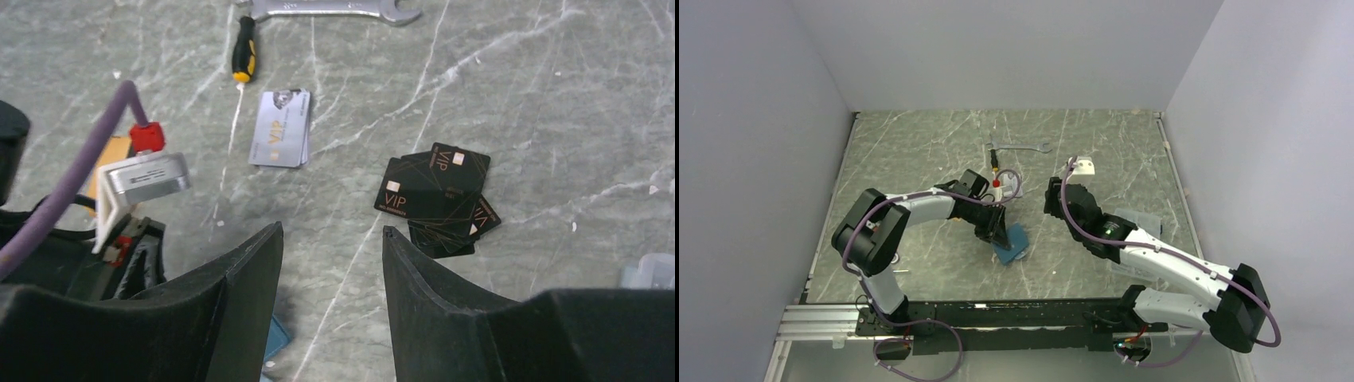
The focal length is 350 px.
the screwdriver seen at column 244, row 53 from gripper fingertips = 12in
